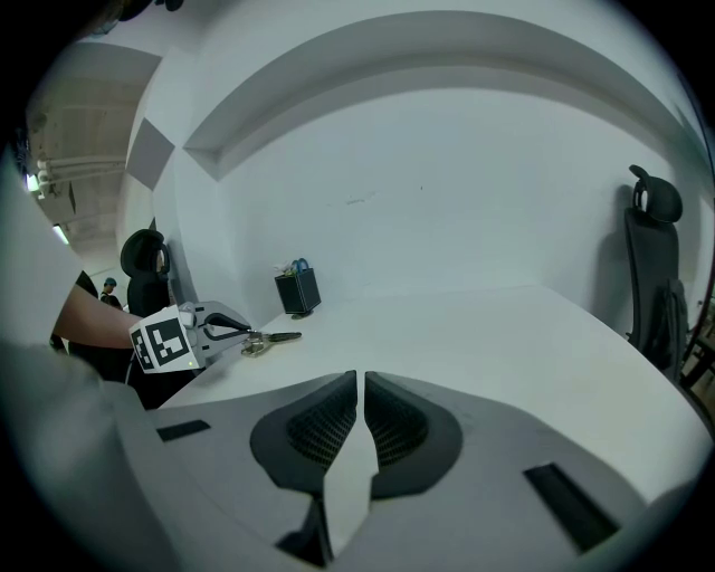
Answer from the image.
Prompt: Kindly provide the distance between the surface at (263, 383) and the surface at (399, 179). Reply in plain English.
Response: About 55.0 cm, straight-line.

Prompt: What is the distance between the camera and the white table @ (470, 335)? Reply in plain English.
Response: It's about 26.7 cm away.

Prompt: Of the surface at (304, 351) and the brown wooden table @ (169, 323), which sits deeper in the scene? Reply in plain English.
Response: This photo doesn't show any brown wooden table.

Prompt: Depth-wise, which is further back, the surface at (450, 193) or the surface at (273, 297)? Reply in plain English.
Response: Looks like the surface at (273, 297).

